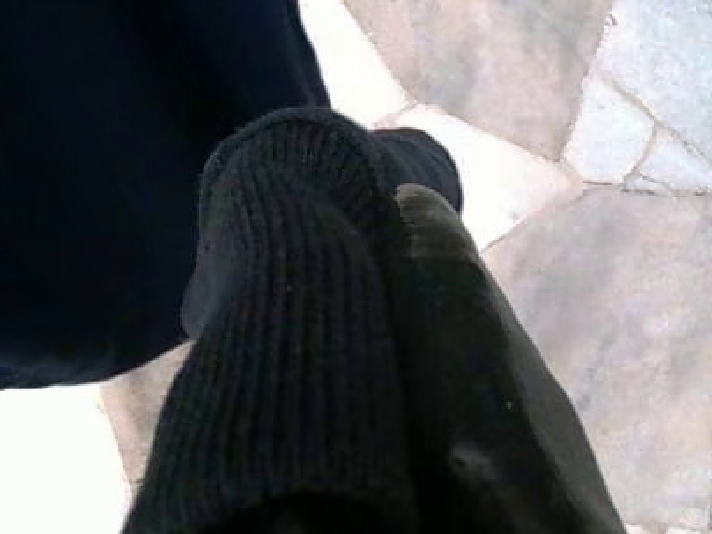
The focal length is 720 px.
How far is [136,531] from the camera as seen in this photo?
8.6 cm

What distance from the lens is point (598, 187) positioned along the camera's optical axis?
73.7 cm

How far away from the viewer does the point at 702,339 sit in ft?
2.27

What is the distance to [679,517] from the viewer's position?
651 mm

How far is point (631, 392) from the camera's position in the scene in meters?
0.68

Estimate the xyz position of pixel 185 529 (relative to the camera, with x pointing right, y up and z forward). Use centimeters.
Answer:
(-2.0, -3.1, 8.1)

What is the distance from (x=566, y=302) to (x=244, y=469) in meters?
0.66

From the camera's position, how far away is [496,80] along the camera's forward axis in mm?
769

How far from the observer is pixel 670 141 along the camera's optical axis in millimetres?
748

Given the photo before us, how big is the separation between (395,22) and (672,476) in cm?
53.6

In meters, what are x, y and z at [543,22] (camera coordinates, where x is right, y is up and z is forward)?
(0.199, 0.260, 0.784)

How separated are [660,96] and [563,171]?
0.13 meters

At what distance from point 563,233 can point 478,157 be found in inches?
4.54

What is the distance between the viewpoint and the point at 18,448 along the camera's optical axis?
0.68 meters

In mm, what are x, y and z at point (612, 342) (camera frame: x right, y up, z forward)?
(245, -73, 694)

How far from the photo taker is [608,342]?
2.278 ft

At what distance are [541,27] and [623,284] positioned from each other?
0.29m

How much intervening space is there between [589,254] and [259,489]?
0.68m
